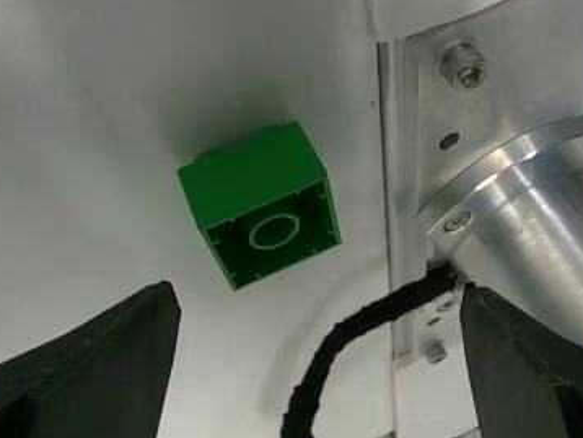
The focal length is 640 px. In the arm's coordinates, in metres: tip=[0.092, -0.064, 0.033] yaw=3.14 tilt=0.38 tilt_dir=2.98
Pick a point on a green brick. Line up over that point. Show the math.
Green brick: at (261, 205)
Where the gripper would land: (290, 235)
Gap right in the image ≈ -0.006 m
Gap up in the image ≈ 0.017 m
Image right, in the arm's axes = (cos(yaw), sin(yaw)) = (cos(3.14), sin(3.14)) = (-1.000, 0.002)
Image up, in the arm's axes = (-sin(yaw), cos(yaw)) = (-0.002, -1.000)
Move = gap right * image right + gap up * image up = -0.006 * (-1.000, 0.002) + 0.017 * (-0.002, -1.000) = (0.006, -0.017) m
Target = tip + move = (0.092, -0.064) + (0.006, -0.017) = (0.098, -0.081) m
Distance to move = sqrt(0.006^2 + (-0.017)^2) = 0.018 m
Already lined up (within 0.02 m)? 0.018 < 0.02, so yes
